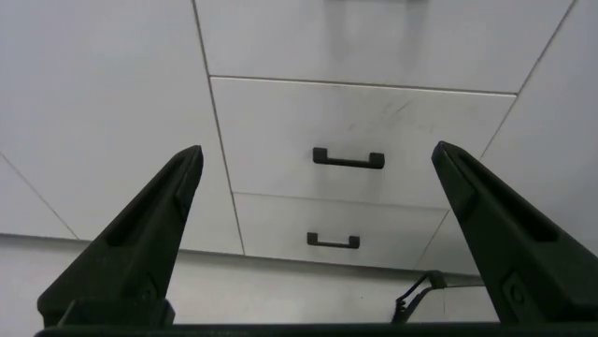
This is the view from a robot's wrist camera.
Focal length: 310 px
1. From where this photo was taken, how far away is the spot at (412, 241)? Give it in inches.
Depth: 22.5 inches.
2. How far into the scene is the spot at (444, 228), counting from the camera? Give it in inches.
That's 21.2 inches.
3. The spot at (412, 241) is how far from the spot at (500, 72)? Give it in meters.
approx 0.336 meters
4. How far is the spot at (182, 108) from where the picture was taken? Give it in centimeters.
Its depth is about 40.1 centimeters.
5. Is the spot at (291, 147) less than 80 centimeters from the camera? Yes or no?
yes
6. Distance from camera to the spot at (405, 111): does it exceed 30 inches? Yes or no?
no
